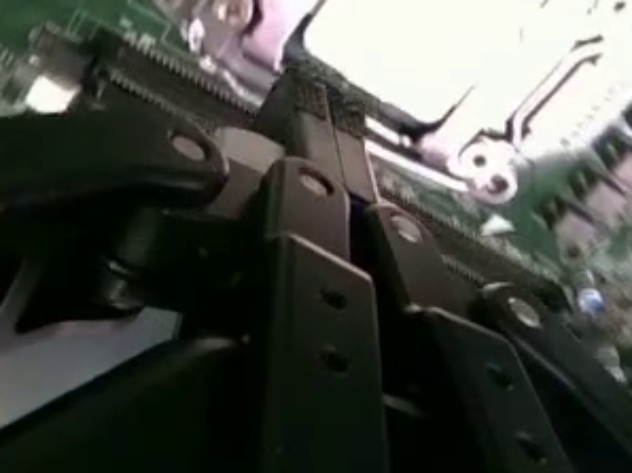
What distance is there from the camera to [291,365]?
0.260ft

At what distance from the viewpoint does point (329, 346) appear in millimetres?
85

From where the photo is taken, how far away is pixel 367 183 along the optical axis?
13.2cm

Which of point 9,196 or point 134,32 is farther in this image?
point 134,32

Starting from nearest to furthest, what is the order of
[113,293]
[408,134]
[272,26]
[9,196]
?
[9,196] < [113,293] < [272,26] < [408,134]

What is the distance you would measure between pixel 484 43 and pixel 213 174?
9.7 centimetres

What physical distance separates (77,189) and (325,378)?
0.116ft

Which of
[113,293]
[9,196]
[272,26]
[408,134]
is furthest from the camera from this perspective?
[408,134]

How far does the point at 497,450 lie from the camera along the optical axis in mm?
82

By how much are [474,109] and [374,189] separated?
0.072m

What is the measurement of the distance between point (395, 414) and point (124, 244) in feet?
0.126

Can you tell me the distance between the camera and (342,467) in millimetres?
71

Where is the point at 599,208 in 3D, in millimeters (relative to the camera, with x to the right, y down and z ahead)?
(69, -7, 214)

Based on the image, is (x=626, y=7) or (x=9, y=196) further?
(x=626, y=7)

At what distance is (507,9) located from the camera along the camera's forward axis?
0.592 ft

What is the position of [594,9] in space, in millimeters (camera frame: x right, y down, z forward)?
(60, -49, 184)

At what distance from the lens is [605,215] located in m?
0.217

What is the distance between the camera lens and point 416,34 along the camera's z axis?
0.598 ft

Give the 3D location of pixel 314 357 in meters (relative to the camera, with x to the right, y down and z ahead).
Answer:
(0.000, 0.012, 0.082)

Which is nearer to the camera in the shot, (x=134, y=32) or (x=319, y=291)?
(x=319, y=291)

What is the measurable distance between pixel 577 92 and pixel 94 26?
0.368 feet

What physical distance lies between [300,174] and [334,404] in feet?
0.158

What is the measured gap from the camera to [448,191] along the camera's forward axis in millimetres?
216
